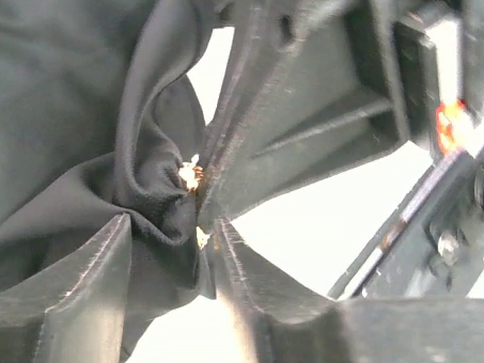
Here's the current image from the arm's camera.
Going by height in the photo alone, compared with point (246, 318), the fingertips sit higher.
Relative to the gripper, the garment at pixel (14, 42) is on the left.
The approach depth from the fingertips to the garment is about 130 mm.
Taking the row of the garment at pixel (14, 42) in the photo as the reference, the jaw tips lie below it.
